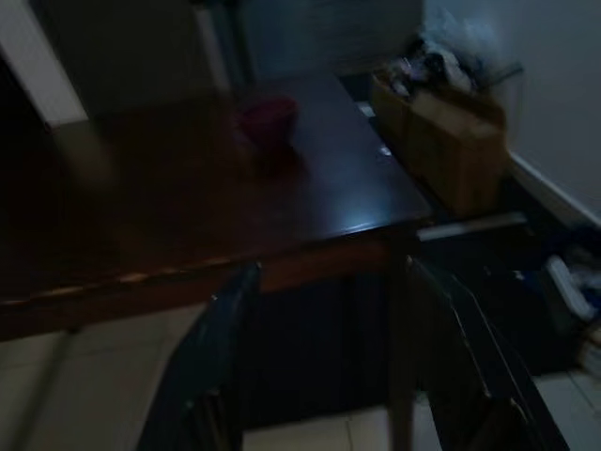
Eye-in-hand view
deeper of the surface at [463, 384] and the surface at [361, 216]: The surface at [361, 216].
the surface at [204, 326] z-depth: 0.08 metres.
nearest pick (the surface at [199, 106], the surface at [379, 208]): The surface at [379, 208].
depth of the surface at [404, 233]: 0.41 metres.
the surface at [292, 121] range from camera: 0.57 metres.
